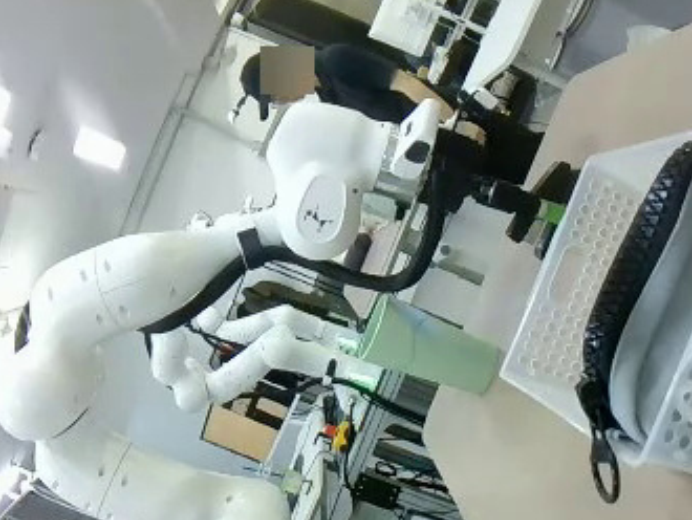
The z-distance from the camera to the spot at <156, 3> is 4.53 m.
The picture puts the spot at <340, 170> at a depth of 0.84 m.
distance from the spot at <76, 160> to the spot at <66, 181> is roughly 0.15 m
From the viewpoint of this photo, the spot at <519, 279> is 0.88 m away.
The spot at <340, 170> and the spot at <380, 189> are 0.05 m apart.
